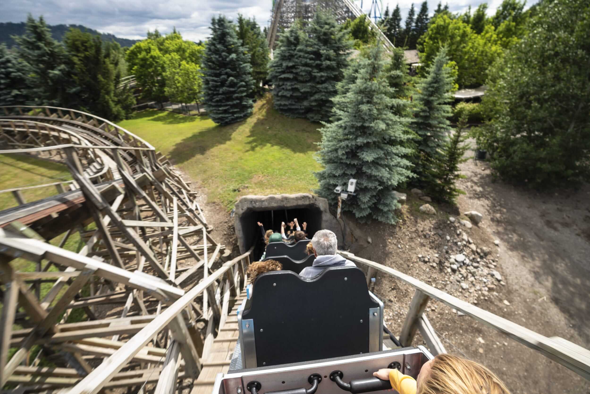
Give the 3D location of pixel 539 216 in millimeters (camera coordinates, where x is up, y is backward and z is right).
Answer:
(-883, -11203, 11213)

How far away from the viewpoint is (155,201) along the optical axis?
8.38 metres

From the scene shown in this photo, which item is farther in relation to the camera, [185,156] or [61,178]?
[185,156]

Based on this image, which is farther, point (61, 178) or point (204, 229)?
point (204, 229)

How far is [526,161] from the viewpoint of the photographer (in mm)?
11773

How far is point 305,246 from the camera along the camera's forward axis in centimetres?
488

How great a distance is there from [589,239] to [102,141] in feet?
66.3

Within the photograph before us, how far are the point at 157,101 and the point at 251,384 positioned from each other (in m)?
36.0

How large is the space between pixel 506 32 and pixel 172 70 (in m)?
41.0

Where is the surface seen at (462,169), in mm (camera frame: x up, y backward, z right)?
(1620, -14391, 9869)

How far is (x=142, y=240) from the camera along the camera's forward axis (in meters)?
5.33

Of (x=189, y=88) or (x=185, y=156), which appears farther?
(x=189, y=88)

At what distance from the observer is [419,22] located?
47.2m

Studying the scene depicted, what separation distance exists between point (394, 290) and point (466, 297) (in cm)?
224

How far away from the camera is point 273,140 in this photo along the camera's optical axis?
52.6 feet

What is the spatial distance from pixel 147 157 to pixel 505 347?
39.0 ft

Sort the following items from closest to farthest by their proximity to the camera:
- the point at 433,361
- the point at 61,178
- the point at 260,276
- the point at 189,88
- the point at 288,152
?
the point at 433,361 < the point at 260,276 < the point at 61,178 < the point at 288,152 < the point at 189,88

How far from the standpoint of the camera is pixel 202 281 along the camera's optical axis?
2910 mm

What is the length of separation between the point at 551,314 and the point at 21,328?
12.5m

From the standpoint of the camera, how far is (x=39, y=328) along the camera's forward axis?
3.27m

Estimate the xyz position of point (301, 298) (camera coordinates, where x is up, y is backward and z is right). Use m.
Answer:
(-0.88, -2.11, 0.05)

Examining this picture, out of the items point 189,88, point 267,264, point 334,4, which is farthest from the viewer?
point 334,4

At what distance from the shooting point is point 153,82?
97.3 ft
